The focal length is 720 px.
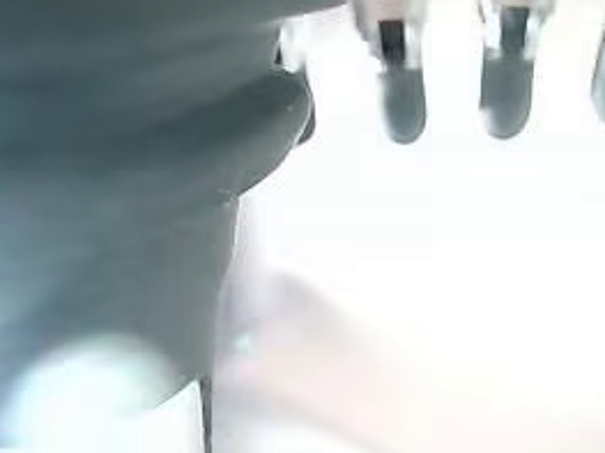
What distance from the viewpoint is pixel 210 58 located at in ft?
0.244

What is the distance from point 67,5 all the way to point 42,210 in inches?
0.76

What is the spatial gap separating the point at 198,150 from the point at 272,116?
0.042ft

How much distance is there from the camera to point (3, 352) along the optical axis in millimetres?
93

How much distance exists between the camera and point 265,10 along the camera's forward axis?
0.296ft

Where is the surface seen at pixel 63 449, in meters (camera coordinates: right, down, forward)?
(-0.032, 0.030, 0.100)

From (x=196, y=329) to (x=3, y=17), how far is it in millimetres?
46

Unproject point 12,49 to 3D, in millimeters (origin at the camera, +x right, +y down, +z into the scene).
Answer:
(-23, -14, 65)

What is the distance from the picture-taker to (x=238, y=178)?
0.085m

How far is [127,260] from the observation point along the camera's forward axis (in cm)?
8.1

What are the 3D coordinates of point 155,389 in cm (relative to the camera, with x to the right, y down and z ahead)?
(-1.9, 2.1, 9.6)

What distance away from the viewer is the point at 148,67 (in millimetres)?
71

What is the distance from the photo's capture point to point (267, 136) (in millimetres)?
86

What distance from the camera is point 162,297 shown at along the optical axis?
89 millimetres

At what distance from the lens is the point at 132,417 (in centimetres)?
9.9
